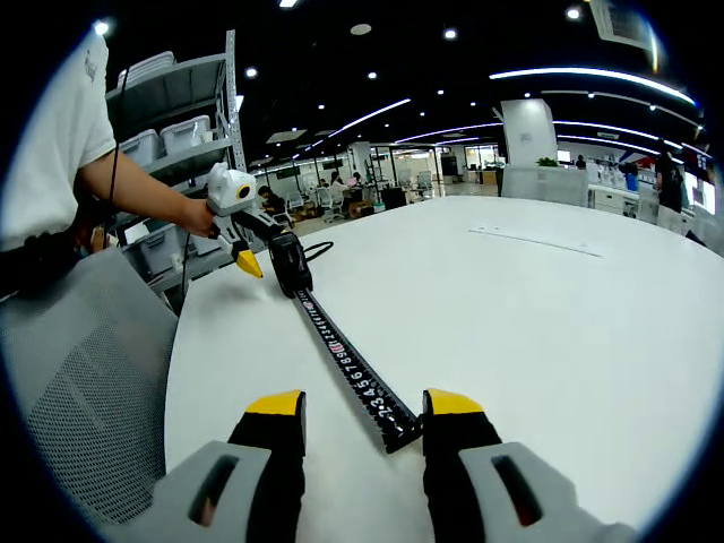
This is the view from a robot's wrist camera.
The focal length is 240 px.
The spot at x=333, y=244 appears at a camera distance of 0.56 metres.
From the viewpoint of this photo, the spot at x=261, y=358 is 0.21 metres away.
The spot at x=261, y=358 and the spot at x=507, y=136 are 5.60 metres apart.
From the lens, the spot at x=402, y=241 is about 0.48 metres away.
